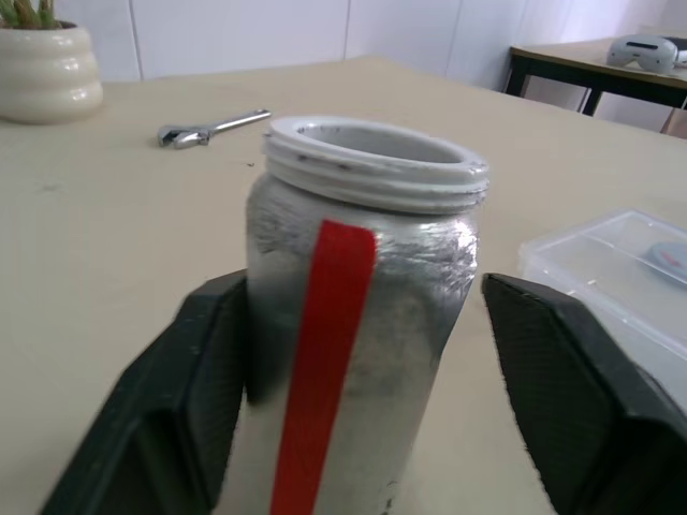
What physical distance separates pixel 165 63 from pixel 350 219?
60.2cm

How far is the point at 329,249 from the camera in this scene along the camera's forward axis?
0.209ft

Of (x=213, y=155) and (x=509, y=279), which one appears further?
(x=213, y=155)

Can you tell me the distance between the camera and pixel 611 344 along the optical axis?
6.3 centimetres

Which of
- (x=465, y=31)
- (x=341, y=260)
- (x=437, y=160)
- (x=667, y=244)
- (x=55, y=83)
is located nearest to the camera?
(x=341, y=260)

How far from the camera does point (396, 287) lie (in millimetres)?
66

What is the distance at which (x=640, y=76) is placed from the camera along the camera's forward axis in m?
1.050

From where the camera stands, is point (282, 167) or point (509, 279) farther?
point (509, 279)

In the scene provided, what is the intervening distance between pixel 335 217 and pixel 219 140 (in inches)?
13.75

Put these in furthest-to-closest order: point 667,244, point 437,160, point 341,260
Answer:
point 667,244 > point 437,160 > point 341,260

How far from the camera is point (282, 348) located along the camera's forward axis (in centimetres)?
7.3

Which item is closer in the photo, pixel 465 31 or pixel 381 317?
pixel 381 317

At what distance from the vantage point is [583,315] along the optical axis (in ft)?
0.225

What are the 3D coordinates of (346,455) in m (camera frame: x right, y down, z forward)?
(0.001, 0.036, 0.077)

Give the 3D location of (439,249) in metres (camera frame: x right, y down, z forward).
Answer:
(0.016, -0.001, 0.069)

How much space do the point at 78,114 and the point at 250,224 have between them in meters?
0.421

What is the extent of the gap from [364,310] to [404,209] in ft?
0.056

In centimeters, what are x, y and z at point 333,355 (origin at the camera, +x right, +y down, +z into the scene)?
(-0.2, 1.6, 6.8)

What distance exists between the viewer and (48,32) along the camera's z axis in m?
0.371

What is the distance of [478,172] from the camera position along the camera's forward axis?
6.9 cm

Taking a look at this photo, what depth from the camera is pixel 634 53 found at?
3.529 ft
